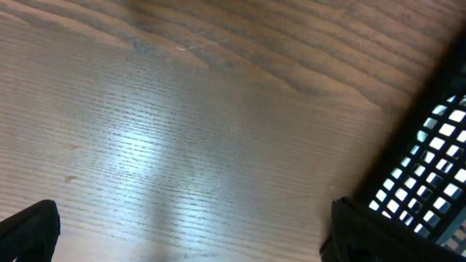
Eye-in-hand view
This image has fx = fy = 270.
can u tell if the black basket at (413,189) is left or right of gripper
That's right.
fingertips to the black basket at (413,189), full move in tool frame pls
The gripper should go 6.6in right, 2.9in down and 3.7in forward.
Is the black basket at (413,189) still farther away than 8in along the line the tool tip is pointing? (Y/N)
N
